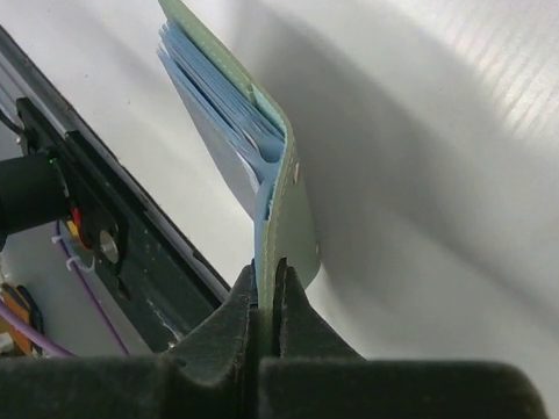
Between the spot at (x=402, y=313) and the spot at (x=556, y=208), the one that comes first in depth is the spot at (x=556, y=208).
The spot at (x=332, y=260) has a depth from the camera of 20.3 cm.
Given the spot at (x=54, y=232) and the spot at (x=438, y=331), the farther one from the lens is the spot at (x=54, y=232).
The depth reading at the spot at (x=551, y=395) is 14.7 cm.
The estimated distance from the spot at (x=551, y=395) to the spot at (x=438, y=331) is 4.2 cm.
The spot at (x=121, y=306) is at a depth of 42.5 cm.
